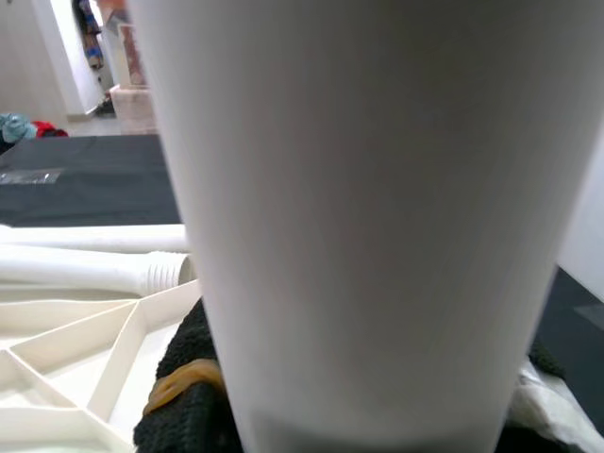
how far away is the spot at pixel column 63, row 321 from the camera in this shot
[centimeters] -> 30.8 cm
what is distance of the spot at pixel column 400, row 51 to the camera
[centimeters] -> 3.6 cm
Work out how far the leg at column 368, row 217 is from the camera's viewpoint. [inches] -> 1.7 in
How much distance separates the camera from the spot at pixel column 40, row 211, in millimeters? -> 507 mm
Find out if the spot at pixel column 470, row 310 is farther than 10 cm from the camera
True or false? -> false
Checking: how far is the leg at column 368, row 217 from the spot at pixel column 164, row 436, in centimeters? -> 4.9 cm
